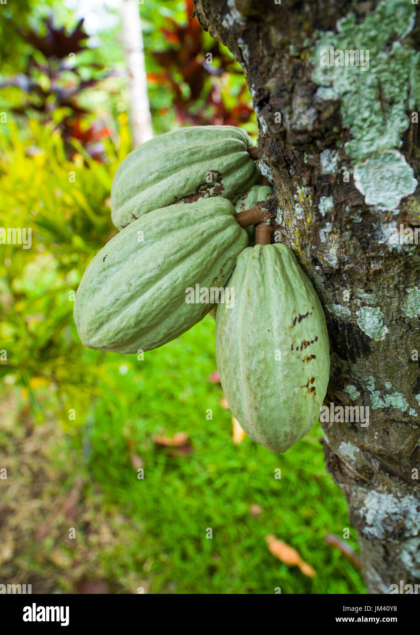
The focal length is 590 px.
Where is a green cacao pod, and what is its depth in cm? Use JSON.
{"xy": [273, 346], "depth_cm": 52.8}
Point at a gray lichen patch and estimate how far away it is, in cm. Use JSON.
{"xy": [385, 179], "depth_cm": 48.1}
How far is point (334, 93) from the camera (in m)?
0.458
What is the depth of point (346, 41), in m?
0.443
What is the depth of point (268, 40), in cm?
46.3
